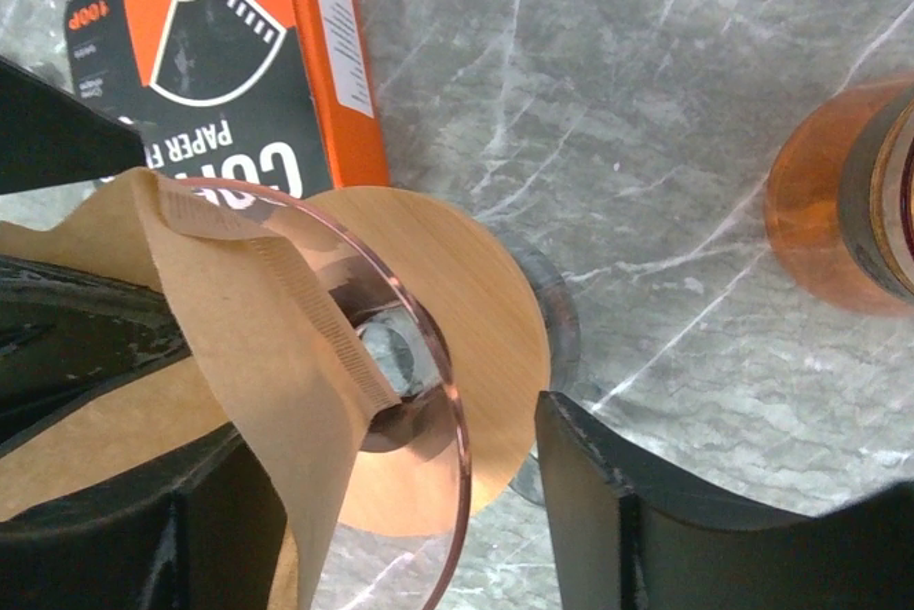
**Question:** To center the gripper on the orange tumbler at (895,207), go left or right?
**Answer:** Right

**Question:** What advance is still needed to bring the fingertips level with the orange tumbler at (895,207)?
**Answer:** Roughly 2.2 cm

